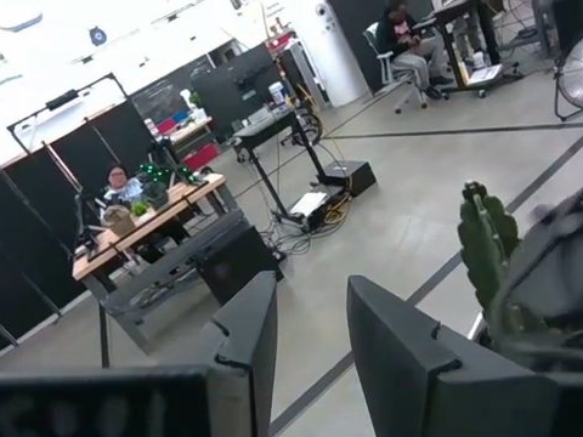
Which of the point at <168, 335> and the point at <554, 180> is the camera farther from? point at <168, 335>
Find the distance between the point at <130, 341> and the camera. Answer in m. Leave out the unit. 2.97
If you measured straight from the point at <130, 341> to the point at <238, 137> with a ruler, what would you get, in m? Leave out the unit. 1.77
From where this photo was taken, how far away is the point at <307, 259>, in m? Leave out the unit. 2.88
